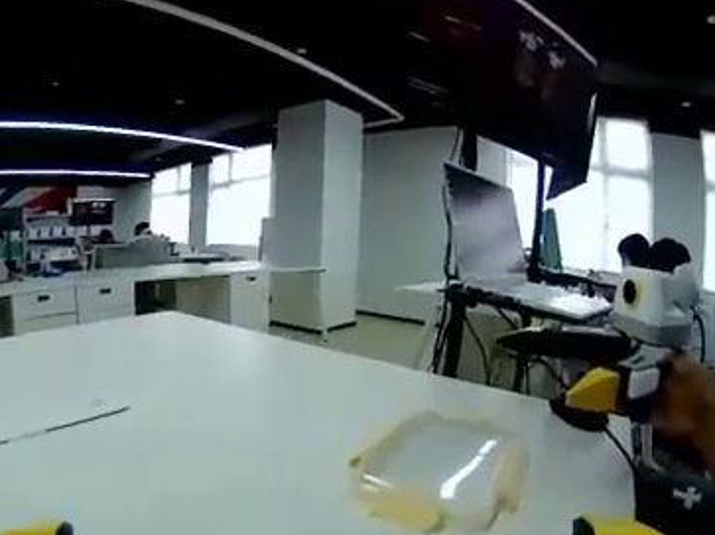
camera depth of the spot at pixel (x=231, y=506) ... 0.9 ft
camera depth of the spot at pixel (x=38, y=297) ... 5.9 ft
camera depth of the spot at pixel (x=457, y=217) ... 2.7 ft
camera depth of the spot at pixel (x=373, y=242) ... 17.7 ft
